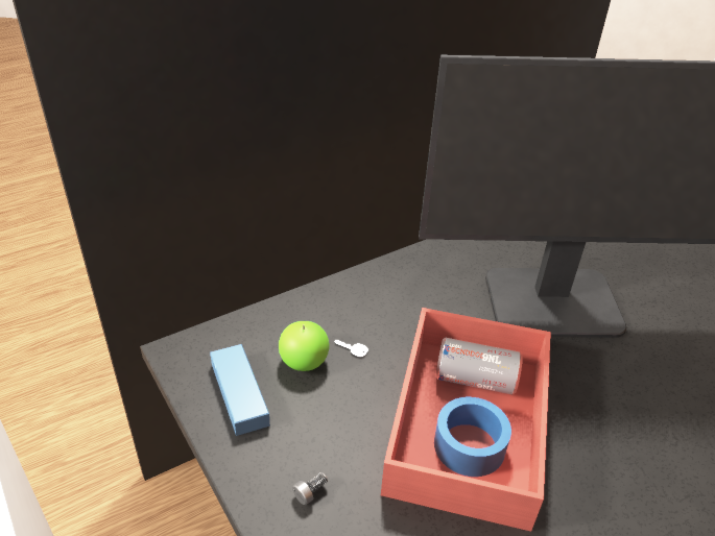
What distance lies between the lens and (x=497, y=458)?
3.173 ft

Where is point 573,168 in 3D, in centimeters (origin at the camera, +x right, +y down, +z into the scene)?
(32.5, -15.0, 107.9)

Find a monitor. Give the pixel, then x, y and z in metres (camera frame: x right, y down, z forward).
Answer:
(586, 169), at (0.344, -0.149, 1.081)

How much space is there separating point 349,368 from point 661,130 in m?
0.584

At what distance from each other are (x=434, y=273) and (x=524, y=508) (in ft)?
1.682

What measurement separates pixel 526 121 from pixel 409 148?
64.8 centimetres

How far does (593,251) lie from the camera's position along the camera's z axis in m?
1.382

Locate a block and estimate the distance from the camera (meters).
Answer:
(239, 390), 1.043 meters

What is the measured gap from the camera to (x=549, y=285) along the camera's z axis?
124.5 cm

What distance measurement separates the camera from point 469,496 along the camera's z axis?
910 millimetres

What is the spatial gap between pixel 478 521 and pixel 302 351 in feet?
1.138

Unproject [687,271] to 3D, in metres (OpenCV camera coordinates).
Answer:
(0.618, 0.007, 1.347)

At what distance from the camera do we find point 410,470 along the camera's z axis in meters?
0.905

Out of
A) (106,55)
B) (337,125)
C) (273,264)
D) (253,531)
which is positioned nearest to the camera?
(253,531)

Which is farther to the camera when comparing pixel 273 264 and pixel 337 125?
pixel 273 264

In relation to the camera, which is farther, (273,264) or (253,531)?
(273,264)

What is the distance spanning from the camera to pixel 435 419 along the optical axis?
105.3cm

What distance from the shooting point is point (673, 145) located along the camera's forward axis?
1.057 metres

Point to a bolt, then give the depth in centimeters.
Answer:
(308, 488), 92.6 centimeters

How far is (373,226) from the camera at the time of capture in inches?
68.74
